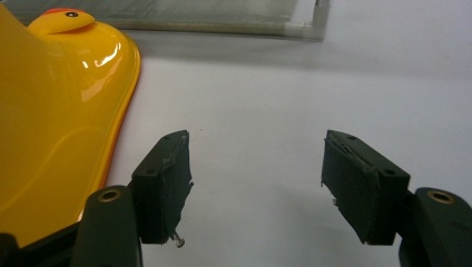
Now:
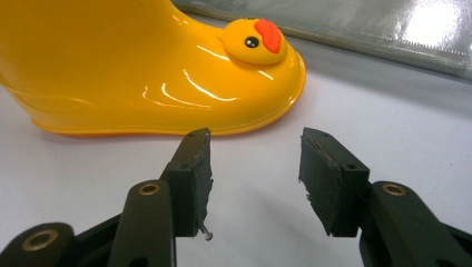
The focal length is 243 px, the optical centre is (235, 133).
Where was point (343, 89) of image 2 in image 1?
[192, 67]
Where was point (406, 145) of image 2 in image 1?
[240, 102]
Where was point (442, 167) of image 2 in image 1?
[266, 112]
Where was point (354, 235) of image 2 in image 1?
on the gripper
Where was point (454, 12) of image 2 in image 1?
out of view
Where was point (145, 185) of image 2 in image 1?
on the gripper
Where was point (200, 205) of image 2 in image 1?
on the gripper
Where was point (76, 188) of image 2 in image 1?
out of view
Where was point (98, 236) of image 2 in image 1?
on the gripper
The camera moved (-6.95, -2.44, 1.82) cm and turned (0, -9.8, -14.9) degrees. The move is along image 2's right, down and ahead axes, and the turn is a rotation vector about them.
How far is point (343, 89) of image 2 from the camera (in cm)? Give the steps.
Match in image 1: (192, 67)
Lens distortion: small
With the camera's turn undone = (192, 67) rotated by (0, 9.8, 14.9) degrees = (252, 64)
Shift in x = 252 − 343 = -91 px
Pixels from centre = 252 − 235 = 17 px
Depth = (focal length × move right − pixels from centre × move ahead) ÷ shift = (243 × (-6.95) − 17 × 1.82) ÷ (-91) = (-1688.85 − 30.94) ÷ (-91) = -1719.79 ÷ (-91) = 18.9 cm
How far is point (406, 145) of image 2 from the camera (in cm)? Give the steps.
Match in image 1: (240, 102)
Lens distortion: small
With the camera's turn undone = (240, 102) rotated by (0, 9.8, 14.9) degrees = (290, 109)
Shift in x = 290 − 406 = -116 px
Pixels from centre = 290 − 235 = 55 px
Depth = (focal length × move right − pixels from centre × move ahead) ÷ shift = (243 × (-6.95) − 55 × 1.82) ÷ (-116) = (-1688.85 − 100.1) ÷ (-116) = -1788.95 ÷ (-116) = 15.4 cm
